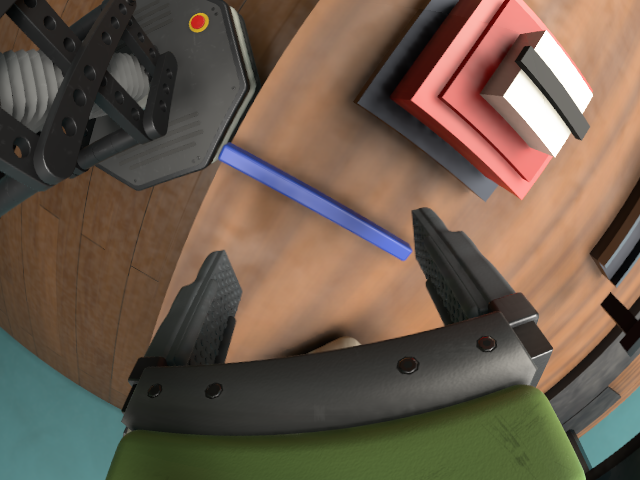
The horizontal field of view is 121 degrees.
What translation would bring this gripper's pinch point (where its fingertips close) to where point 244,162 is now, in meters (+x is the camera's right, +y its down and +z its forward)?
(-0.045, -0.052, 0.017)

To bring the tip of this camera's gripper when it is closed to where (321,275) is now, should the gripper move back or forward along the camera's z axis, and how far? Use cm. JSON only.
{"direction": "forward", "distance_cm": 6.8}

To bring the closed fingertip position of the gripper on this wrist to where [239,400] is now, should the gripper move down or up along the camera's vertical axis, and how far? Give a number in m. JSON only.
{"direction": "down", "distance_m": 0.027}

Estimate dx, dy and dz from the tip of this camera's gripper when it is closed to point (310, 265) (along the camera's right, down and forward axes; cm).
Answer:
(-0.8, 1.1, 6.4)

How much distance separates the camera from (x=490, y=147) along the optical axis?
116 millimetres

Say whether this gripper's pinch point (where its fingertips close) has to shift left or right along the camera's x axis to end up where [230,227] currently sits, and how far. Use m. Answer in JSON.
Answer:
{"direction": "left", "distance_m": 0.062}

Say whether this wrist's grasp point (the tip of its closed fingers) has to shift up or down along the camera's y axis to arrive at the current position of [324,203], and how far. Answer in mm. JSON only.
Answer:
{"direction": "up", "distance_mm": 29}

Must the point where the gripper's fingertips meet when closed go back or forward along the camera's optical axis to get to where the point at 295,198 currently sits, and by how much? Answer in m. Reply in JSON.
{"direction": "forward", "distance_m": 0.028}

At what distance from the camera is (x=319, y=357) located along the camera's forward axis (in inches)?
2.54

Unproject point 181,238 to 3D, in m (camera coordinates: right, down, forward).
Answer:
(-0.507, -0.005, 1.036)

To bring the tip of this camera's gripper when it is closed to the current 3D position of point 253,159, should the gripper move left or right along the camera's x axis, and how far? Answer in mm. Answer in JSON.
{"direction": "left", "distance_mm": 40}

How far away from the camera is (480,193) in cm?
16.8

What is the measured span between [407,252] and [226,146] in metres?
0.13

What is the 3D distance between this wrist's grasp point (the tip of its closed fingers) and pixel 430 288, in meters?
0.06

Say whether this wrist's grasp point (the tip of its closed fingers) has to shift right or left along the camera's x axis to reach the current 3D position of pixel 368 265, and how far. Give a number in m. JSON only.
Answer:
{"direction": "right", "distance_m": 0.034}

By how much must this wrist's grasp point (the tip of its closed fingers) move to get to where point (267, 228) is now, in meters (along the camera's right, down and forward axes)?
(-0.036, -0.015, 0.050)

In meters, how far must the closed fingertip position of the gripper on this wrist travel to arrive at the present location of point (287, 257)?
0.07

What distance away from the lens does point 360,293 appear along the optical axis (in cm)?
22.9
